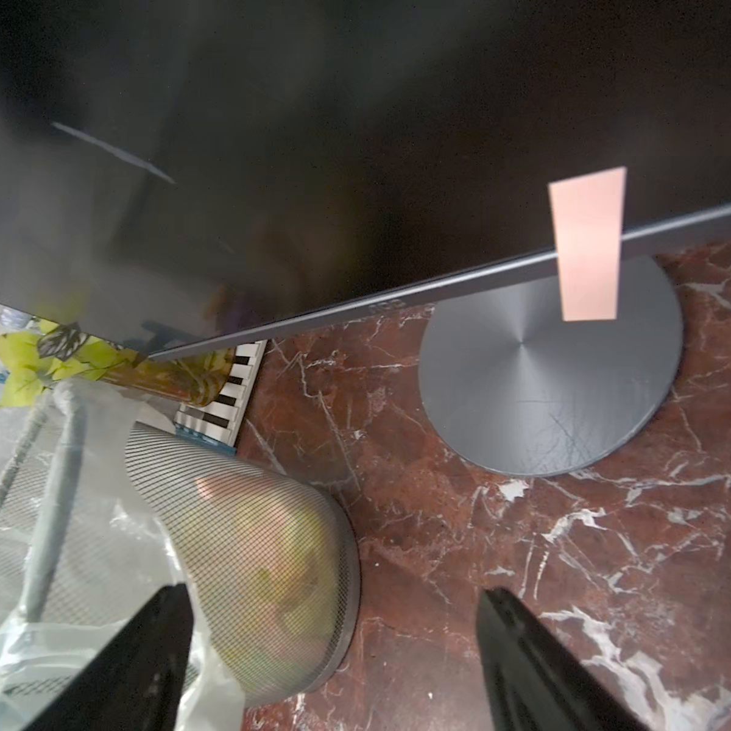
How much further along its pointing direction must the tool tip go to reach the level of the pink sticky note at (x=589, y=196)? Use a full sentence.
The forward distance from the fingertips along the approach axis to the pink sticky note at (x=589, y=196) is 78 mm.

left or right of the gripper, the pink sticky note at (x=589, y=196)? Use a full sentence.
In this image, the pink sticky note at (x=589, y=196) sits on the gripper's right.

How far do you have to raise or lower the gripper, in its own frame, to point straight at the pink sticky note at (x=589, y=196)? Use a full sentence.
In the gripper's frame, the vertical correction needed to align with the pink sticky note at (x=589, y=196) is 75 mm up.

